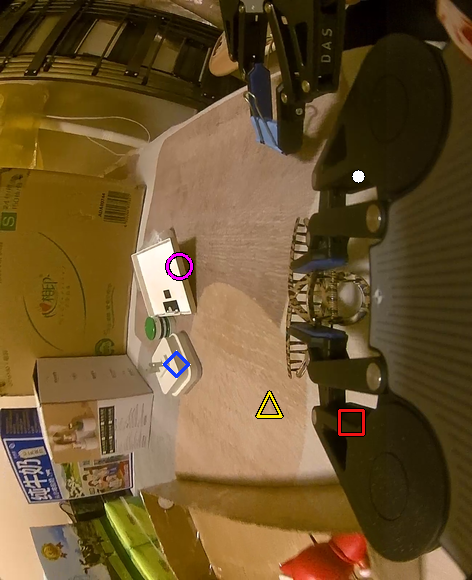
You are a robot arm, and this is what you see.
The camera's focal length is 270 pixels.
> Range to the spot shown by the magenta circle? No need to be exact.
The depth is 11 inches.
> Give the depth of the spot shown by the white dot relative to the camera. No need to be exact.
The spot shown by the white dot sits about 3 inches away.
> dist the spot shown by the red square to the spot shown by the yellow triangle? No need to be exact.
That's roughly 6 inches.
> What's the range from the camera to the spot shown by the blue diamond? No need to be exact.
Approximately 11 inches.
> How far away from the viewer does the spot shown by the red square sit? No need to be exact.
The camera is 3 inches from the spot shown by the red square.
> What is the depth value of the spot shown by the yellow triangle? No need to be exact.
The spot shown by the yellow triangle sits about 9 inches away.
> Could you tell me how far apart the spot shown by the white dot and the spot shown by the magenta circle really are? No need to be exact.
About 9 inches.
